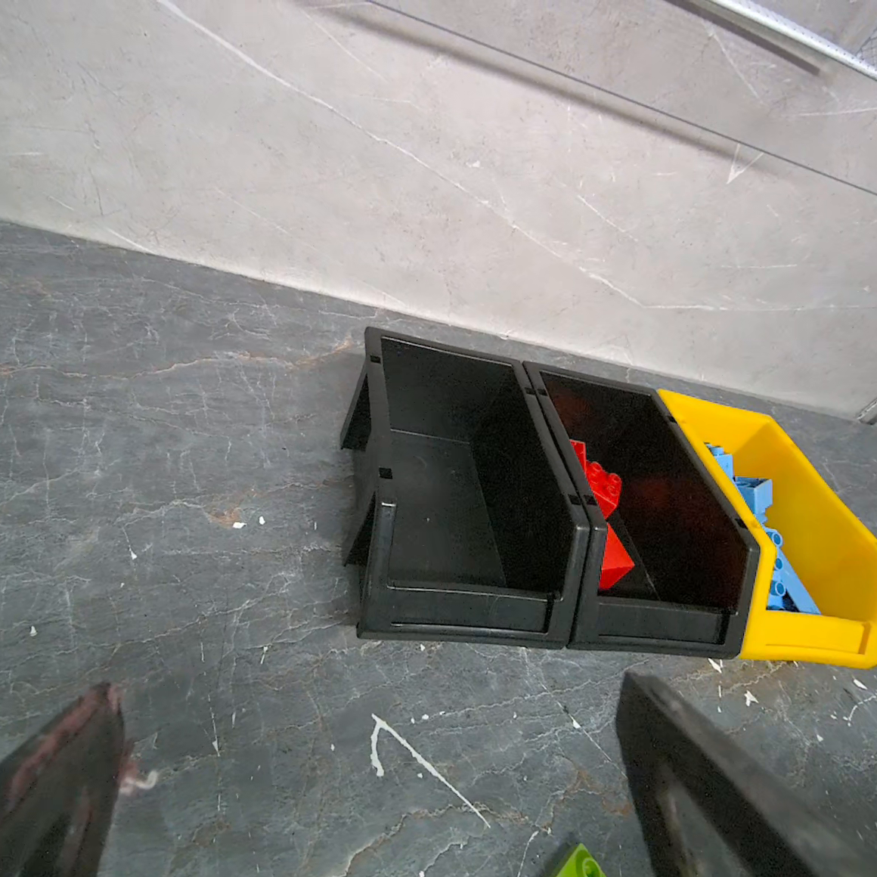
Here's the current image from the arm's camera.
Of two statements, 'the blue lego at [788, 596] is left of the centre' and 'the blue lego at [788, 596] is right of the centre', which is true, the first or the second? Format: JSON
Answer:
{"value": "the second"}
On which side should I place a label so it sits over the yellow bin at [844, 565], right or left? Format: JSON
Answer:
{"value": "right"}
